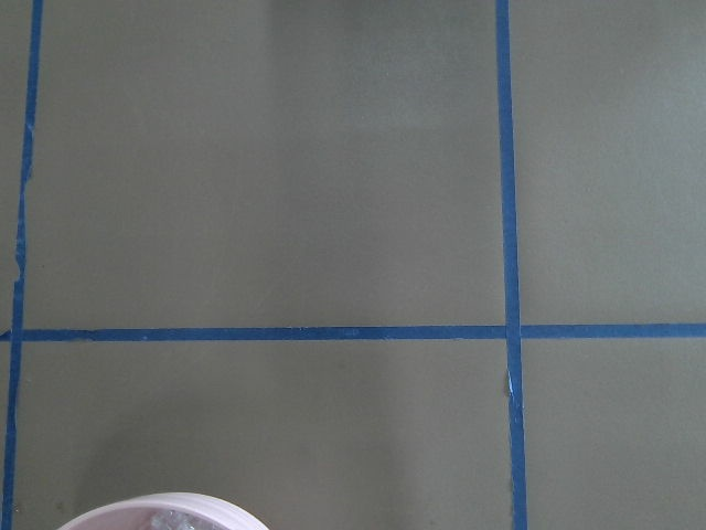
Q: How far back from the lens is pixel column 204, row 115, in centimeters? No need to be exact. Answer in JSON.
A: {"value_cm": 43}
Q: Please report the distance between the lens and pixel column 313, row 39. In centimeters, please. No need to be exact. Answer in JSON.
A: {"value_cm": 42}
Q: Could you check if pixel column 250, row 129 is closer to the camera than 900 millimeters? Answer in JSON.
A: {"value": true}
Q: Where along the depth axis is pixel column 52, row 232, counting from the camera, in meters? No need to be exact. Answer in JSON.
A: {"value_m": 0.43}
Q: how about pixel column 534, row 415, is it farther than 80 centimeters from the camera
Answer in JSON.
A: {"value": false}
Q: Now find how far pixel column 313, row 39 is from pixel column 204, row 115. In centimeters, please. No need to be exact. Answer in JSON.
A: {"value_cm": 11}
